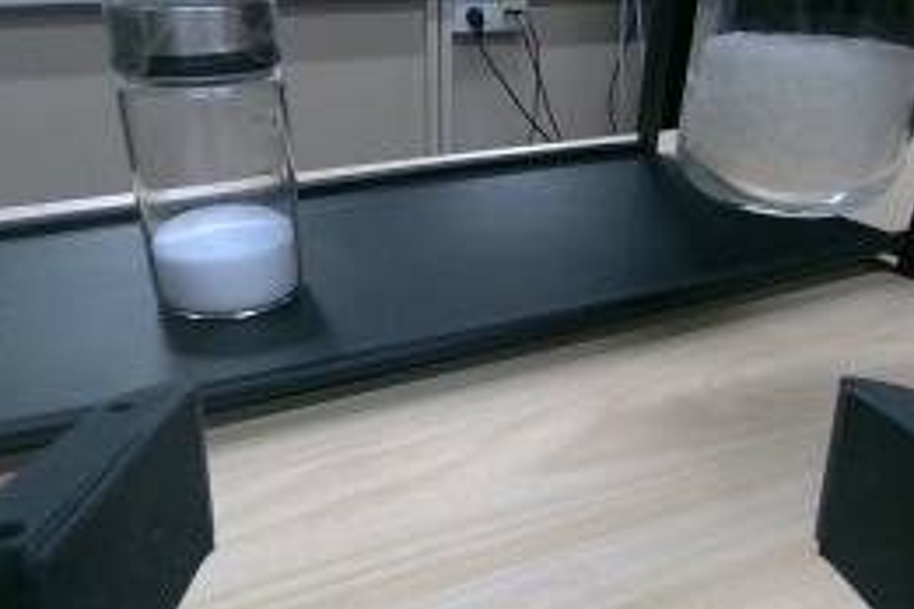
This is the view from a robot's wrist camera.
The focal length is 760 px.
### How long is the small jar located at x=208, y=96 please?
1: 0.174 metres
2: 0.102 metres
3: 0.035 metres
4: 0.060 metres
2

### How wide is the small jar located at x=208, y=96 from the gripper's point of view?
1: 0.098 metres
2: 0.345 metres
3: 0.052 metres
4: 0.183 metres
3

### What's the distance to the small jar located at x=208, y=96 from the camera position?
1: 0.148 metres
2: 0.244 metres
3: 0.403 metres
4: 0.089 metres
2

